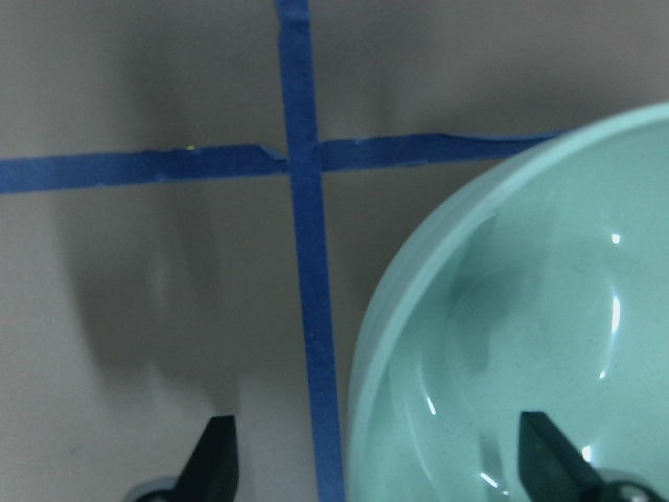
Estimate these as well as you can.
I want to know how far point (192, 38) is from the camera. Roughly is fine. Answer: 14 cm.
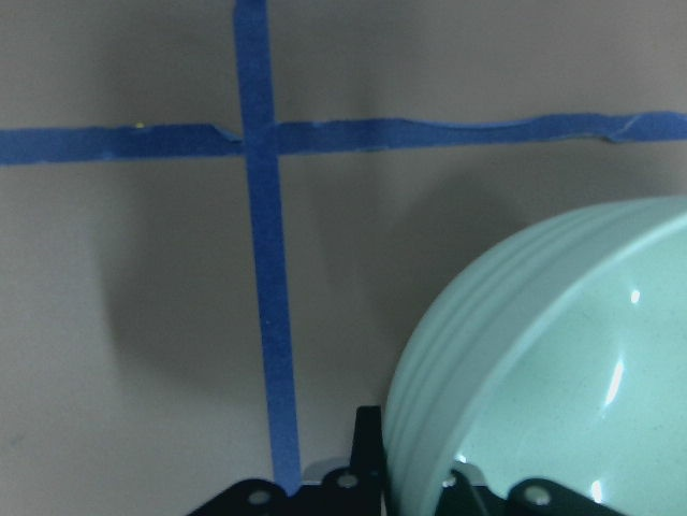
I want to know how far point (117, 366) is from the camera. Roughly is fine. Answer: 16 cm.
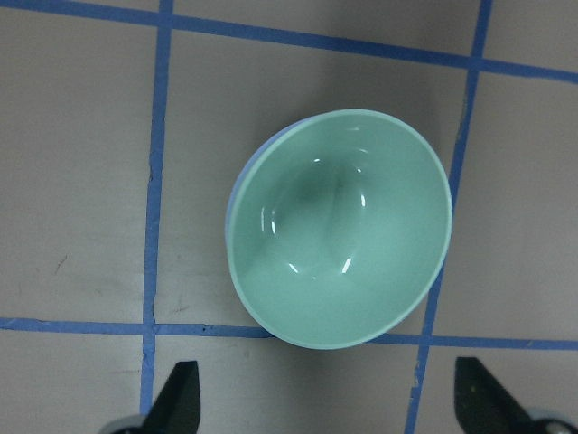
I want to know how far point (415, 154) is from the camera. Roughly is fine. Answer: 27 cm.
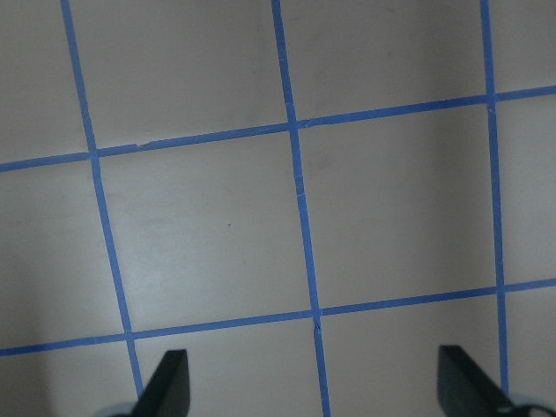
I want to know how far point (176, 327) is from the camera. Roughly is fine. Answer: 54 cm.
